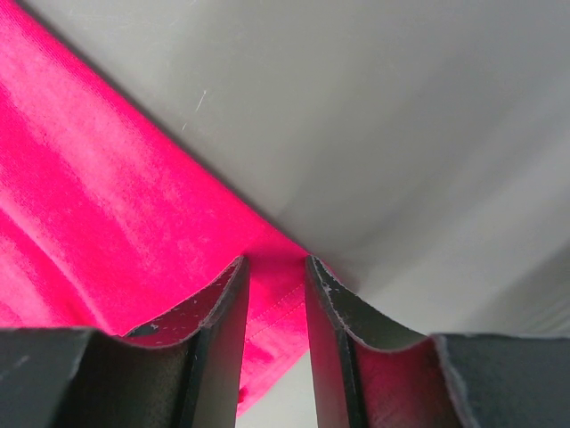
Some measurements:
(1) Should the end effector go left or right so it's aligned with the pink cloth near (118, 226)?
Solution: Left.
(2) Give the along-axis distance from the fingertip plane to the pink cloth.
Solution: About 12 mm.
